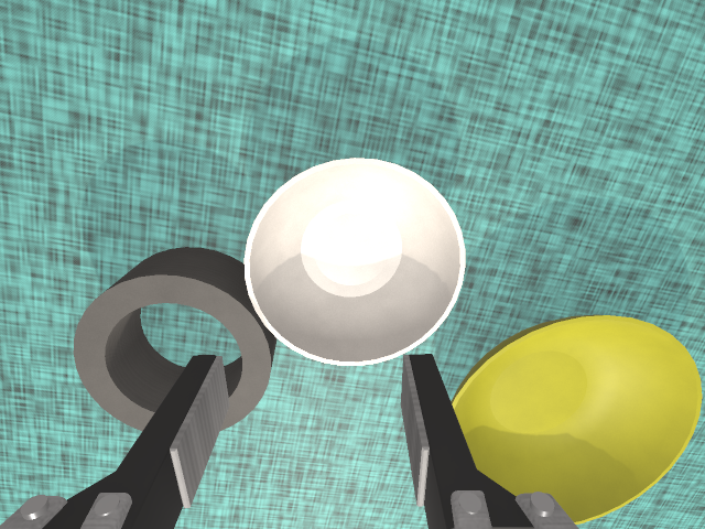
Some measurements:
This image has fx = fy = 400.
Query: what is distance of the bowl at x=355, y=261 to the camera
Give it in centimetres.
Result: 26.5
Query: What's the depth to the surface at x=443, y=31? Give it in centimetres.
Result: 22.5
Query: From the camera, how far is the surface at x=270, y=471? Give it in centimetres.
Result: 32.6
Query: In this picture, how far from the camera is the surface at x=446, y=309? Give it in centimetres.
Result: 23.9
